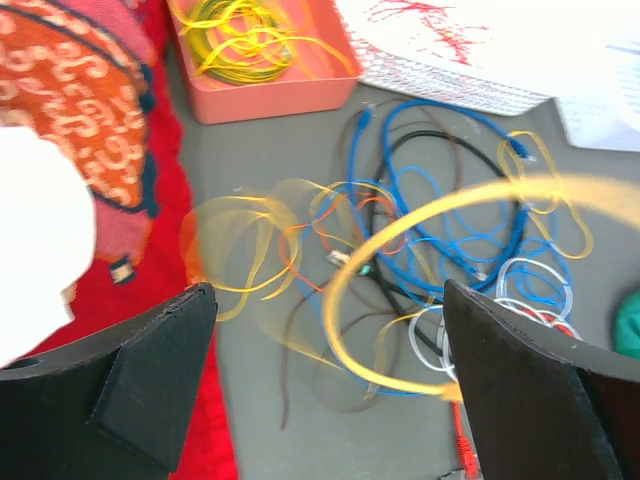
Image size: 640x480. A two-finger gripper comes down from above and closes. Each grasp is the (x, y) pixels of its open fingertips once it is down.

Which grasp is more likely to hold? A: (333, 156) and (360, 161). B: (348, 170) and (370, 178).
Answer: A

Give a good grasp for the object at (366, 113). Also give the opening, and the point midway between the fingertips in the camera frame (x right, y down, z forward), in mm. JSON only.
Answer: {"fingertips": [[340, 140], [362, 149]], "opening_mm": 28, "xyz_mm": [31, -111, 456]}

